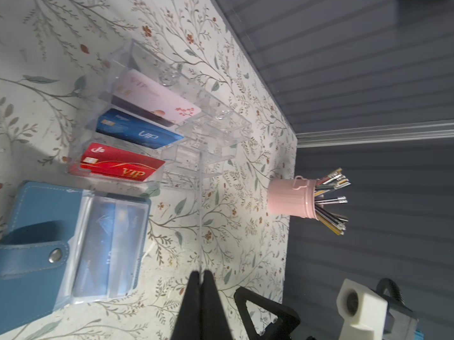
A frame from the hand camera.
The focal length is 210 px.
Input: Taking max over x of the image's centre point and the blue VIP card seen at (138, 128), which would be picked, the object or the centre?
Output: The centre.
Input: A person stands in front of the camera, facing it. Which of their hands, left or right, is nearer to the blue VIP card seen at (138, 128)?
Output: Right.
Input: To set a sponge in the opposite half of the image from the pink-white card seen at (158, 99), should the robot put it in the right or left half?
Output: Right.
